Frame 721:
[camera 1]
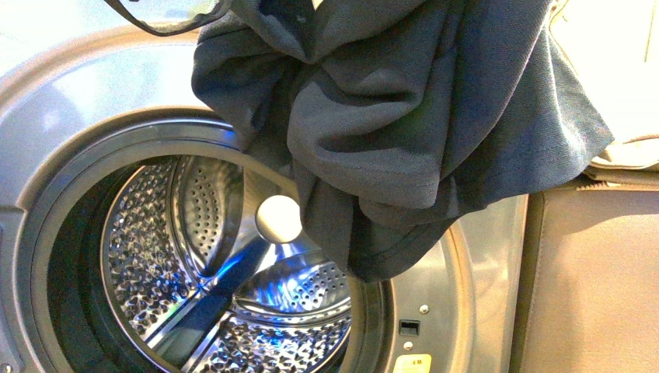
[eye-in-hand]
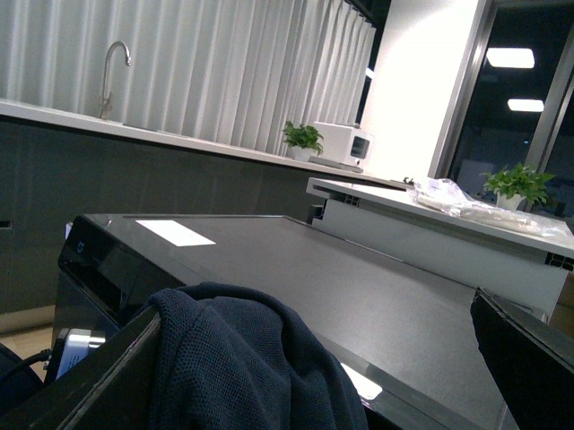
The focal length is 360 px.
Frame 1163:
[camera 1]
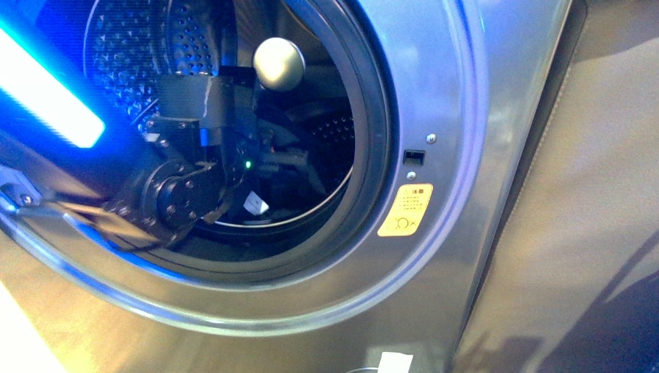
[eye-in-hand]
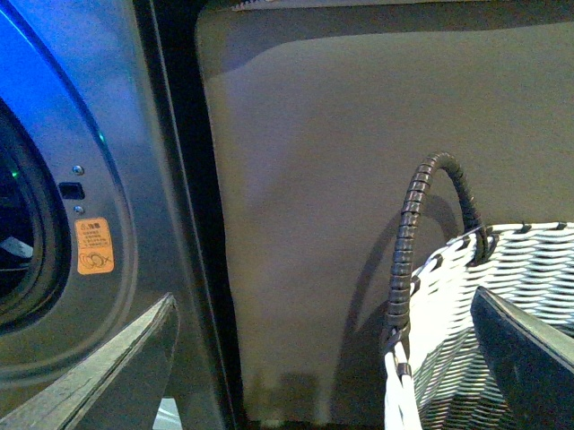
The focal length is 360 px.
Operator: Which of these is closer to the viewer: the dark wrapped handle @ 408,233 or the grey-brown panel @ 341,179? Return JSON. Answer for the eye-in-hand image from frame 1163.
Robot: {"result": "dark wrapped handle"}
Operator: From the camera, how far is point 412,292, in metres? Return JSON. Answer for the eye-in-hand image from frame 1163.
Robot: {"result_m": 0.236}
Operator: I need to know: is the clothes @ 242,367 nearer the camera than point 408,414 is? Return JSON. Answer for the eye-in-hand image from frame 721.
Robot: {"result": true}
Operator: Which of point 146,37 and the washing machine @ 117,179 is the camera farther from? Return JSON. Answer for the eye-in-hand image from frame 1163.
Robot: {"result": "washing machine @ 117,179"}
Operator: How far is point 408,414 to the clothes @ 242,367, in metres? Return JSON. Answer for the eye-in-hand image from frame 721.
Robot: {"result_m": 0.230}
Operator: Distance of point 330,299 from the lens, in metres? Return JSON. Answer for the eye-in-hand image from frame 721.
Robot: {"result_m": 0.474}
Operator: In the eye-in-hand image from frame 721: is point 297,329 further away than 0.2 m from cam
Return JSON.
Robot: {"result": false}
